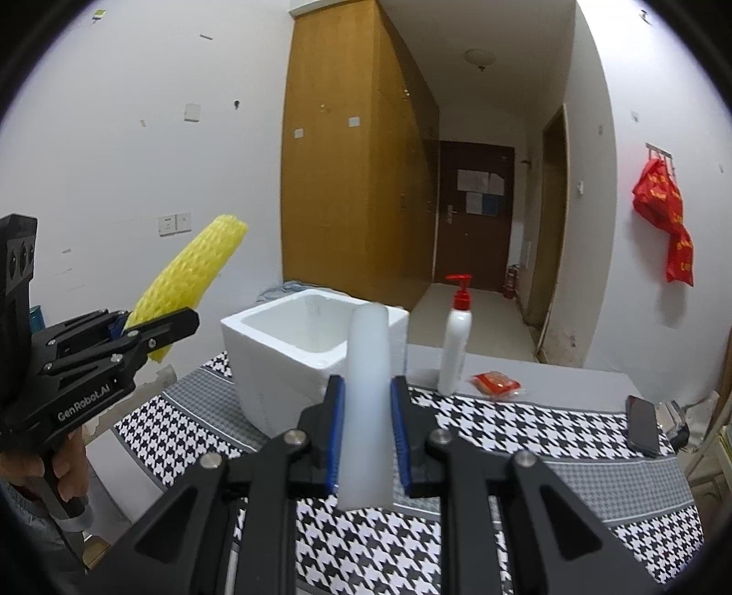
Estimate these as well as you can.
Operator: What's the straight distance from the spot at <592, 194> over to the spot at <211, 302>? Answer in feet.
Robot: About 7.0 feet apart.
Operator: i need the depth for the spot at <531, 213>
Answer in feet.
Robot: Roughly 8.8 feet from the viewpoint.
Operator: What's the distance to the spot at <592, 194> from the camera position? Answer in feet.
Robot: Around 3.6 feet.
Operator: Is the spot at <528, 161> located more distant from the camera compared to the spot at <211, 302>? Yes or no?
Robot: Yes
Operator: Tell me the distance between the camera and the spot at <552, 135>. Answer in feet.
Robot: Somewhere near 5.8 feet.
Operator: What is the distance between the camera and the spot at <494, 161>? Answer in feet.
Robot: Roughly 10.1 feet.
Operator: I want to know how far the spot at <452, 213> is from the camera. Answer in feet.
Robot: Depth: 11.7 feet.
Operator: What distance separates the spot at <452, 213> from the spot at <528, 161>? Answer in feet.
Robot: approx 4.3 feet
